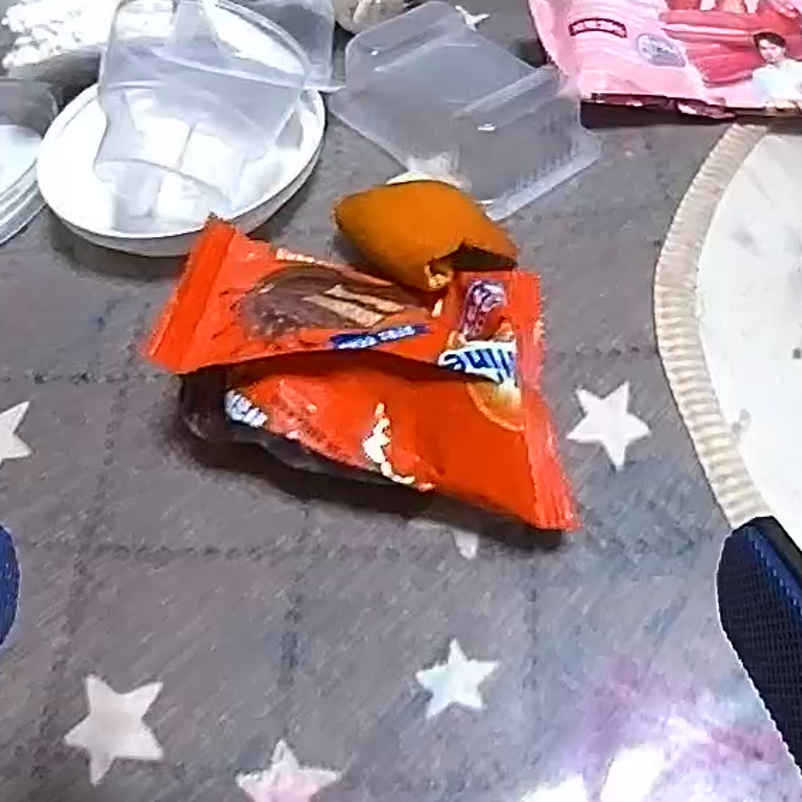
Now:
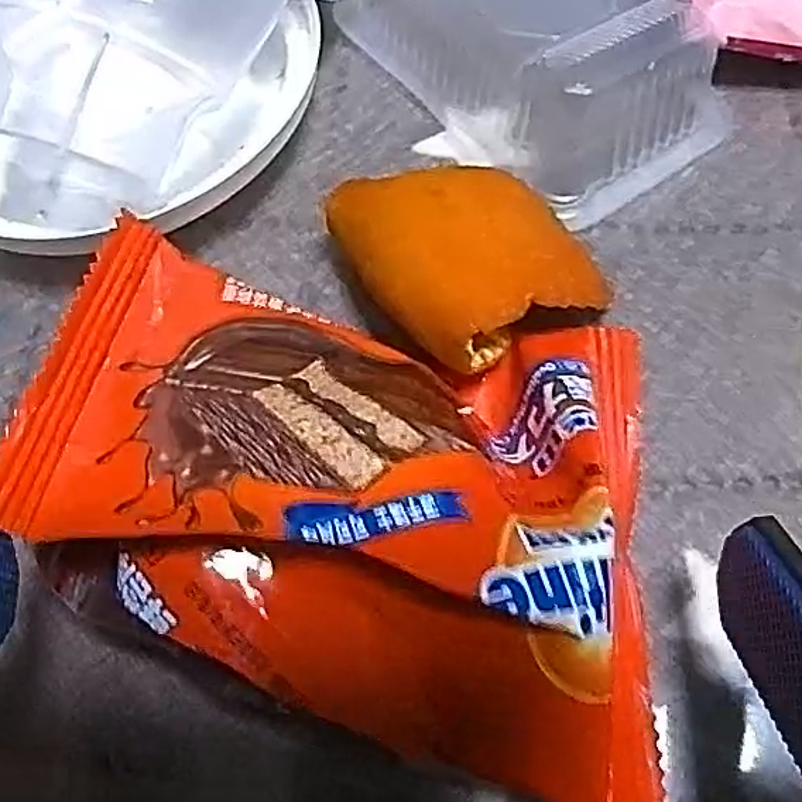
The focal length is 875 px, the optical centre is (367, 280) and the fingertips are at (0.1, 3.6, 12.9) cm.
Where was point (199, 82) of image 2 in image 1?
[250, 142]
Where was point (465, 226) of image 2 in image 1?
[424, 209]
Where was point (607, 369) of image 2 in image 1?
[518, 290]
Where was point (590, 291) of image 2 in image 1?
[505, 248]
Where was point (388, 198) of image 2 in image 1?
[375, 198]
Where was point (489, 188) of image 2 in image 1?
[438, 190]
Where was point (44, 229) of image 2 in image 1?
[154, 234]
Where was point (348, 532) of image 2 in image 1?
[365, 343]
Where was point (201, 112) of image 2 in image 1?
[248, 165]
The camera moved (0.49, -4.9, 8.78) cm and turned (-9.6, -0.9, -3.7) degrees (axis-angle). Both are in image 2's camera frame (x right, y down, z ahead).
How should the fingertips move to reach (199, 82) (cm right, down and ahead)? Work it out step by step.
Match in image 1: (250, 142)
Lens distortion: small
Without the rotation = (250, 142) rotated by (9.6, 0.9, 3.7) degrees = (274, -21)
Parallax in y = -21 - 82 = -103 px
Pixels from centre = -21 - 280 = -301 px
Depth = (focal length * move down - pixels from centre * move ahead) / parallax = (875 * (-4.9) - (-301) * 8.78) / (-103) = (-4287.5 - (-2642.78)) / (-103) = -1644.72 / (-103) = 16.0 cm
Right of the camera ~ -3.2 cm
Down from the camera ~ -3.7 cm
Offset = (right, down, depth) - fingertips = (-3.2, -3.7, 16.0) - (0.1, 3.6, 12.9) = (-3.3, -7.3, 3.1) cm
Would the fingertips close on that exact spot? no
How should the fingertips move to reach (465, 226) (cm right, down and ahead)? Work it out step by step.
Match in image 1: (424, 209)
Lens distortion: small
Without the rotation = (424, 209) rotated by (9.6, 0.9, 3.7) degrees = (449, 62)
Parallax in y = 62 - 226 = -164 px
Pixels from centre = 62 - 280 = -218 px
Depth = (focal length * move down - pixels from centre * move ahead) / parallax = (875 * (-4.9) - (-218) * 8.78) / (-164) = (-4287.5 - (-1914.04)) / (-164) = -2373.46 / (-164) = 14.5 cm
Right of the camera = (x - centre x) * depth / focal length = (465 - 367) * 14.5 / 875 = 1.6 cm
Down from the camera = (y - centre y) * depth / focal length = (226 - 280) * 14.5 / 875 = -0.9 cm
Offset = (right, down, depth) - fingertips = (1.6, -0.9, 14.5) - (0.1, 3.6, 12.9) = (1.5, -4.5, 1.6) cm
Would the fingertips close on that exact spot? no
